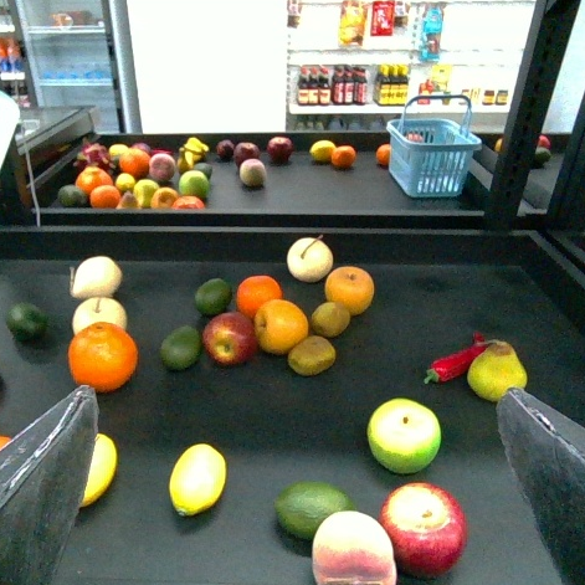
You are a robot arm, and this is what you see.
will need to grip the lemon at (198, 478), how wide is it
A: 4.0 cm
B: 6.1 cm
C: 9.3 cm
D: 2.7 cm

B: 6.1 cm

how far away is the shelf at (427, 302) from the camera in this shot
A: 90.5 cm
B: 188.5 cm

A: 90.5 cm

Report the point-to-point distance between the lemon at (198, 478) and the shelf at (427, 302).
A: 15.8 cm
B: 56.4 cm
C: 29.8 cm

B: 56.4 cm

